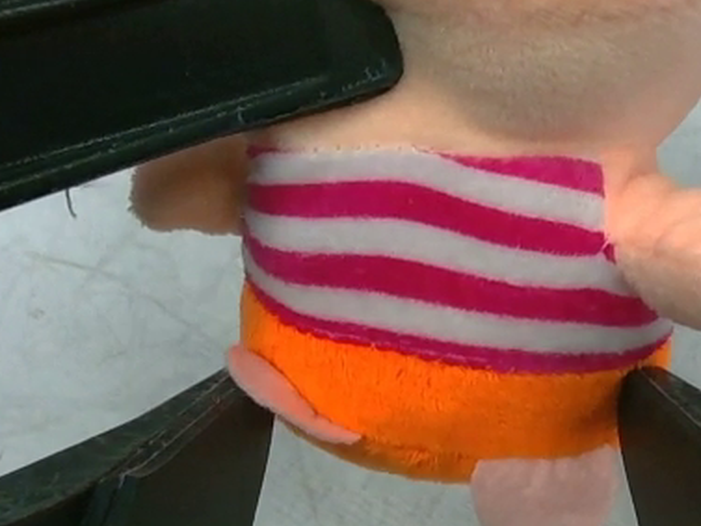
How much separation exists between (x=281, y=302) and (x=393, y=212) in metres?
0.027

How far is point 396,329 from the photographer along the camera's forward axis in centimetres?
12.1

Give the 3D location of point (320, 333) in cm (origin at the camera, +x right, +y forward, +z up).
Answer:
(-0.5, 12.6, -1.2)

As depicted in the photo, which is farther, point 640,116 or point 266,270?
point 266,270

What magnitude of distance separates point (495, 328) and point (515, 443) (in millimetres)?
22

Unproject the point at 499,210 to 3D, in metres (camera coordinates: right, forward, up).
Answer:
(0.023, 0.113, 0.008)

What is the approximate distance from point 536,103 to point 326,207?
3.7 centimetres

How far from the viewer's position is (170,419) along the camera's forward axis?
0.364ft

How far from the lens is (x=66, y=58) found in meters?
0.110

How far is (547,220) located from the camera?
11.2 centimetres

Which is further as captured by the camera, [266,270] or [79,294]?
[79,294]

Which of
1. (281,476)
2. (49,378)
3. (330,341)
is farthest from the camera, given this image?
(49,378)

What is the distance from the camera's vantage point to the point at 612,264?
112 mm

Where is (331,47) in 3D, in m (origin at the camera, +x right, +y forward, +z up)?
(-0.003, 0.117, 0.034)

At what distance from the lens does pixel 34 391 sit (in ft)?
1.378

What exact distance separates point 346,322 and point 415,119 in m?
0.035

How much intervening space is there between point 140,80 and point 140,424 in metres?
0.050

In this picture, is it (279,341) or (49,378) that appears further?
(49,378)

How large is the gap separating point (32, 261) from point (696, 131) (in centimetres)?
39.1

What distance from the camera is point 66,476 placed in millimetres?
91

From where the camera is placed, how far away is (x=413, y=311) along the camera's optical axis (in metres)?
0.120

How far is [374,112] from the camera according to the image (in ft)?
0.392

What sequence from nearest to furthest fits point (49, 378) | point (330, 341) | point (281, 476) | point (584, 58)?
1. point (584, 58)
2. point (330, 341)
3. point (281, 476)
4. point (49, 378)
